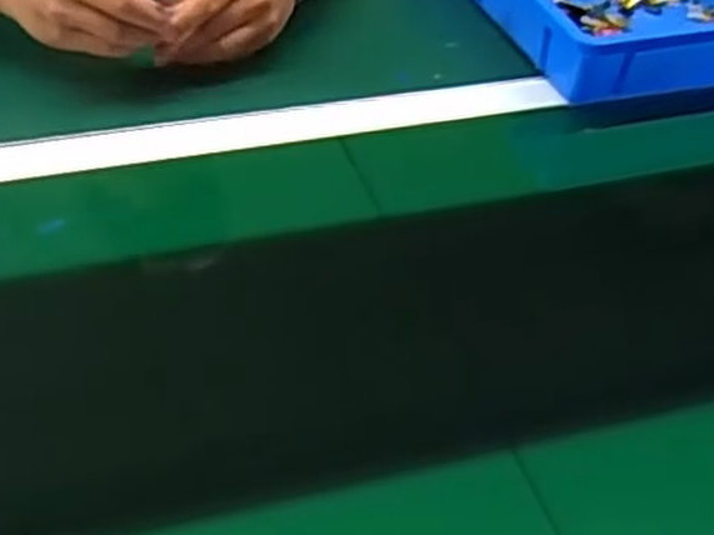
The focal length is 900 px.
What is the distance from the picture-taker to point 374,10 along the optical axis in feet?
2.893

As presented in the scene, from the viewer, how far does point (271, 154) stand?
0.687 m

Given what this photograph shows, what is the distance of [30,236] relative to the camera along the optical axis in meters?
0.591

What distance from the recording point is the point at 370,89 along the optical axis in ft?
2.580

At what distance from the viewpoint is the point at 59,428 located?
0.934 m

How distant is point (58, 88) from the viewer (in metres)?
0.815

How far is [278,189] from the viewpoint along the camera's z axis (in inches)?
26.80

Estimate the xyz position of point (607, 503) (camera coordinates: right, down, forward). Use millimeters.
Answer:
(135, 128, 483)

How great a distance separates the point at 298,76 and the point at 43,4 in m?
0.231

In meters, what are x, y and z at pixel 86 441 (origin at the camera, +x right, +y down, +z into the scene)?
(-0.292, 0.189, 0.945)

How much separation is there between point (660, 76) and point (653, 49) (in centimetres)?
2.8

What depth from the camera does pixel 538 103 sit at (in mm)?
735

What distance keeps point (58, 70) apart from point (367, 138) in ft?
1.032

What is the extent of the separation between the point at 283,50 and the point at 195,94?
0.306 feet

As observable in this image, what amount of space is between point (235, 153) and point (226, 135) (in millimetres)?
15

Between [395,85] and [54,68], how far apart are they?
0.307 metres

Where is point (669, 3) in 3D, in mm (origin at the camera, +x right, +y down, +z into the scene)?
(295, -248, 888)

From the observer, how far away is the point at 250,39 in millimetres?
730
